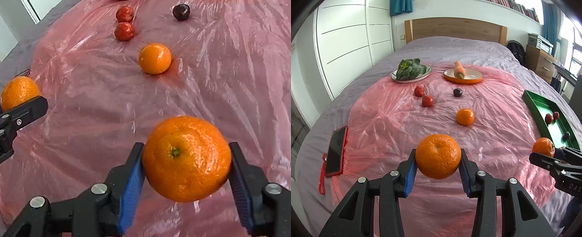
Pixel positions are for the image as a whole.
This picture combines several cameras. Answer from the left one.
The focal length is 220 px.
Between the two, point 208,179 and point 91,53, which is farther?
point 91,53

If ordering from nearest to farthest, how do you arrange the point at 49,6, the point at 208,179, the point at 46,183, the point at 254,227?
the point at 254,227 < the point at 208,179 < the point at 46,183 < the point at 49,6

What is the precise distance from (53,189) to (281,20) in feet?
1.116

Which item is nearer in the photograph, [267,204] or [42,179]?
[267,204]

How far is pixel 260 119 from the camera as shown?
0.165 metres

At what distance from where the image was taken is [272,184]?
0.073 m

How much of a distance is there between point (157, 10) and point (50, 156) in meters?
0.298

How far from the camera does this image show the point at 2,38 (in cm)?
130.4

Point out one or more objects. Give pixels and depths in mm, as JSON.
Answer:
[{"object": "dark purple plum", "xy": [180, 11], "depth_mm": 302}]

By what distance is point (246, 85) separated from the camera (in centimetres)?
18.9

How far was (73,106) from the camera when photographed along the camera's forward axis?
287 mm

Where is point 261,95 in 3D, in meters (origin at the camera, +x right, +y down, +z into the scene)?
(0.105, -0.020, 0.175)

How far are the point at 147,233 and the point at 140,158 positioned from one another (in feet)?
0.269

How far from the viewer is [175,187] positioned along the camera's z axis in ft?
0.313

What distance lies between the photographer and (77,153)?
23.6 centimetres

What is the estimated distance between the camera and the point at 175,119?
0.110 m

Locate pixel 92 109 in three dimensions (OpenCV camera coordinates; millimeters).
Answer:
(-67, -10, 267)

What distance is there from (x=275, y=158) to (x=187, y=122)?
91 mm
